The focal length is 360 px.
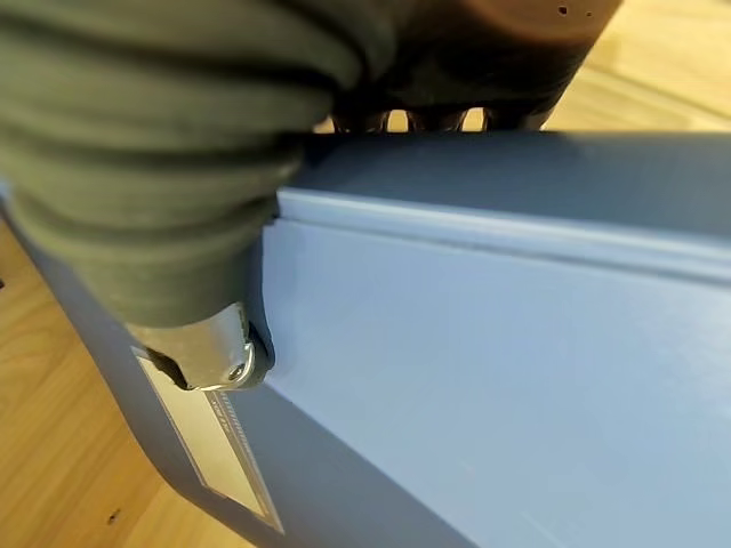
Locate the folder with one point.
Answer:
(503, 344)

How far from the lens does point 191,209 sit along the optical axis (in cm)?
6.1

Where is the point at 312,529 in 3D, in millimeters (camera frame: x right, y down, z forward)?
(-14, 94, 143)

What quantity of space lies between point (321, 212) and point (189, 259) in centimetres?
2.6

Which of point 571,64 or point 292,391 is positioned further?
point 292,391

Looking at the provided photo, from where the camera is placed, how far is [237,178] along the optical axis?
6.2cm

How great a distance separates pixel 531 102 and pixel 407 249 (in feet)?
0.17

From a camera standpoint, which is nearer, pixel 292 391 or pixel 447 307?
pixel 447 307

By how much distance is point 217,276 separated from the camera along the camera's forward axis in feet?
0.24

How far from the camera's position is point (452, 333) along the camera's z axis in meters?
0.07

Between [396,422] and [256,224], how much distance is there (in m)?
0.06

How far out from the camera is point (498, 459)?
0.250 feet

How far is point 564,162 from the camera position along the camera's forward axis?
6.4cm

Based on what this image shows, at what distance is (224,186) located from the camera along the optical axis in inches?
2.42

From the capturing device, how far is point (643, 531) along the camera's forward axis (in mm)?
72

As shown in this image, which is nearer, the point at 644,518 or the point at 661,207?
the point at 661,207

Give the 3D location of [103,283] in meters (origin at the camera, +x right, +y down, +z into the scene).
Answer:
(-0.052, -0.002, 0.077)
